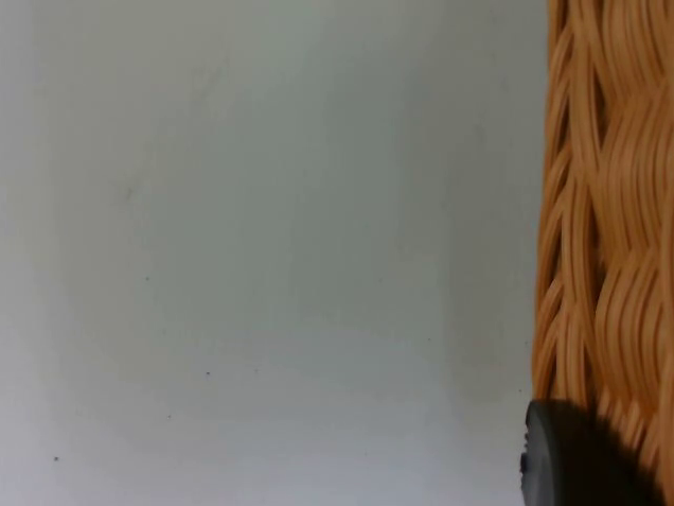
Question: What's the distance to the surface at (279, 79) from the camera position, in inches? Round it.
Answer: roughly 10 in

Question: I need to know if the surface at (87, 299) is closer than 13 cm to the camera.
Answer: no

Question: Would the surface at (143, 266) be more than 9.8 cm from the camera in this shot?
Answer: yes

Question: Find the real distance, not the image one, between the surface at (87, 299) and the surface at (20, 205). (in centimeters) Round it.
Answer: roughly 4 cm

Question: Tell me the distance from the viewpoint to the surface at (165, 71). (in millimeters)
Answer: roughly 235 mm

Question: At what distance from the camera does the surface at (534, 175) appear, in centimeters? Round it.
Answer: roughly 30 cm

